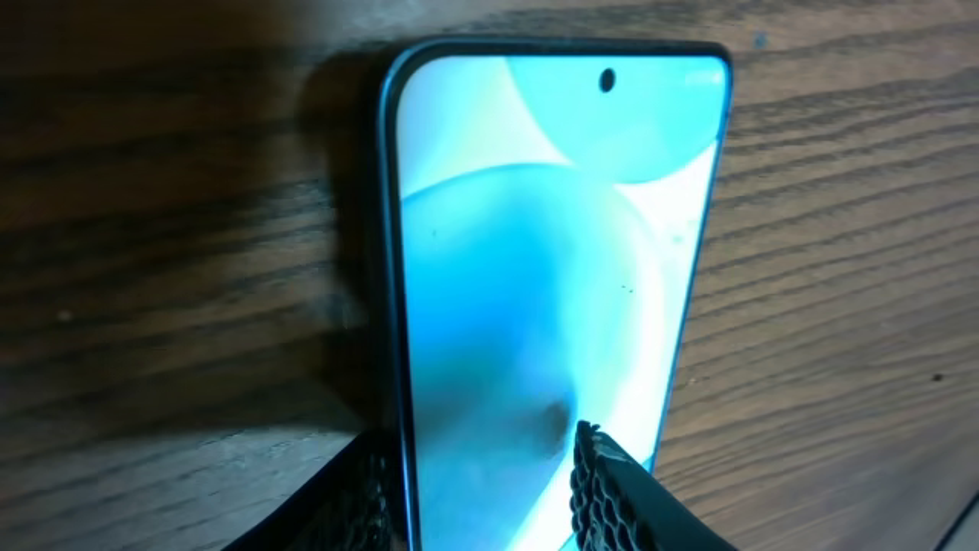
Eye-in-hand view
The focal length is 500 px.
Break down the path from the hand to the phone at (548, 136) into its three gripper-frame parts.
That's 1 centimetre to the right, 6 centimetres up and 1 centimetre forward.
